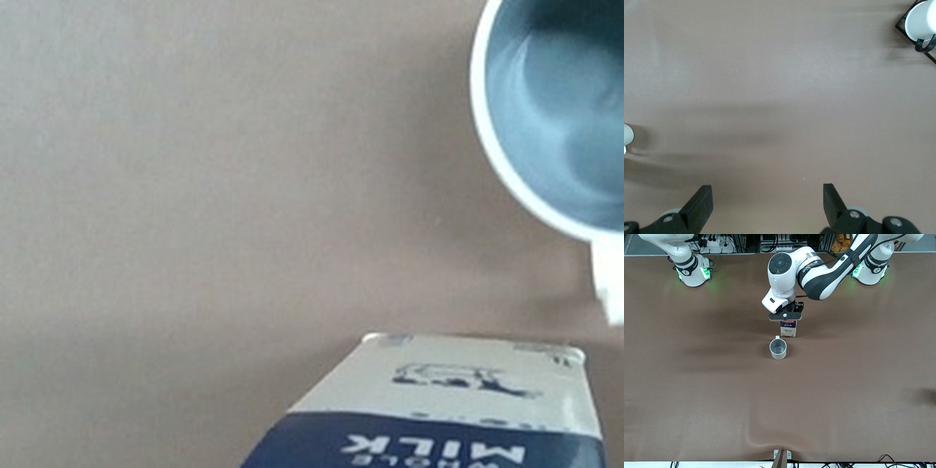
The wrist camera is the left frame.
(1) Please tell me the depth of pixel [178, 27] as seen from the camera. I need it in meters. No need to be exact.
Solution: The camera is 0.35 meters from pixel [178, 27].
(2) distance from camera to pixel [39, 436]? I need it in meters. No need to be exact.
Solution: Maybe 0.38 meters.
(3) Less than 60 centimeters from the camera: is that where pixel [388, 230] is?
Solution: Yes
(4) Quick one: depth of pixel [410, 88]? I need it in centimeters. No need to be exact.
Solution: I'd say 33 centimeters.
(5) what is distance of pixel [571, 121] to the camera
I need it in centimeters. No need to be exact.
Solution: Close to 32 centimeters.
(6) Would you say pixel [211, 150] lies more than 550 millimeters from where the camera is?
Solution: No
